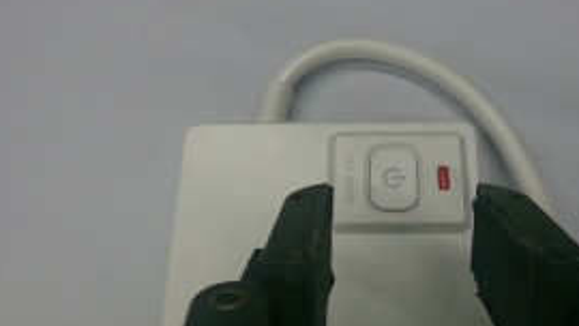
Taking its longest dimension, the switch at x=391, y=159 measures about eighteen millimetres.
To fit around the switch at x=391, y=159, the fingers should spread thirteen millimetres.
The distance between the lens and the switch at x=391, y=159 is one hundred twenty-eight millimetres.
